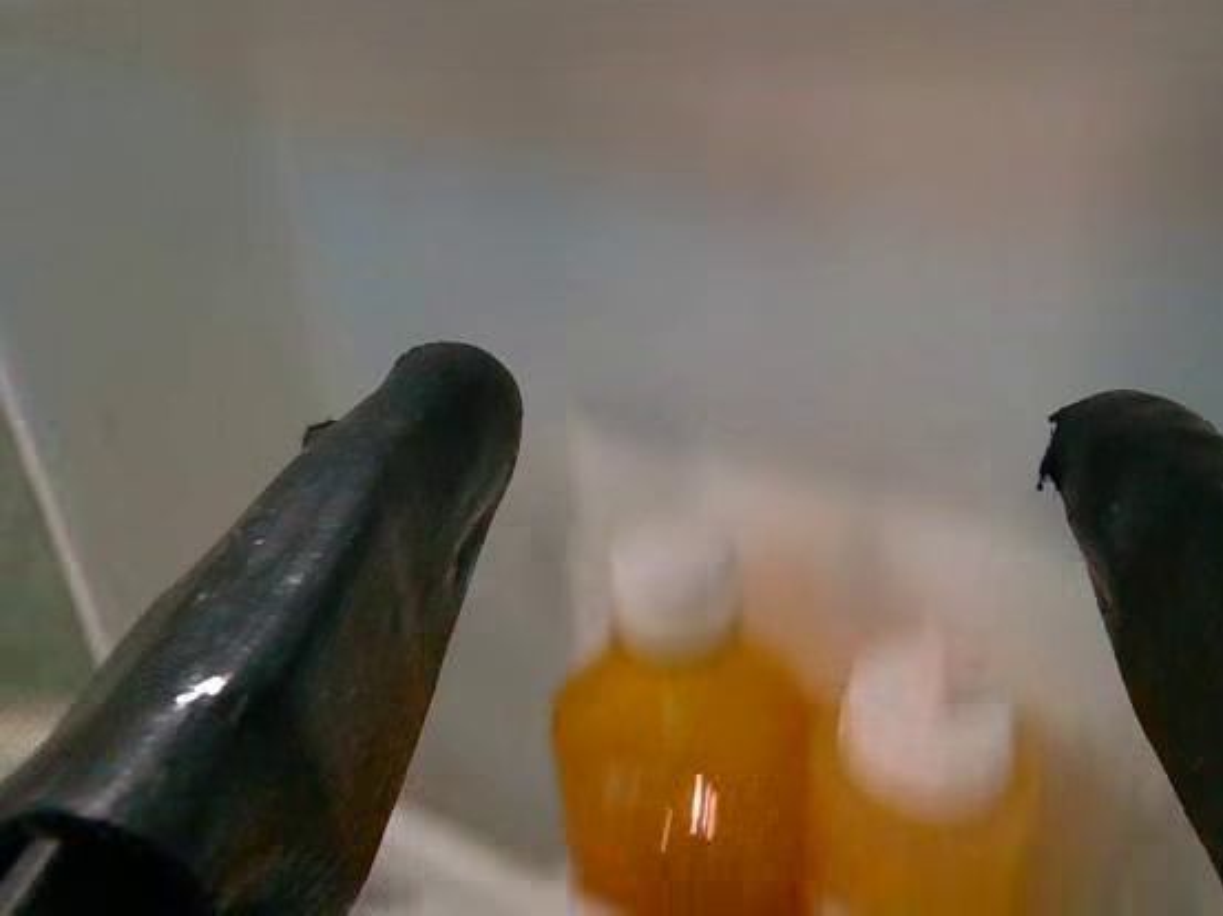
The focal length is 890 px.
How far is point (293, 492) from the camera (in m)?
0.066
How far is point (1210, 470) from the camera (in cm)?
7.5
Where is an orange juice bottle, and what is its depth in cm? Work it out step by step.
Pixel: (925, 782)
Endpoints: (812, 776), (1038, 776)
Span in pixels = 1038 − 812 = 226 px
True span ≈ 4.3 cm
Distance = focal length × true span / span in pixels = 890 × 4.3 / 226 = 16.9 cm
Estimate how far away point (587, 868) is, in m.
0.204
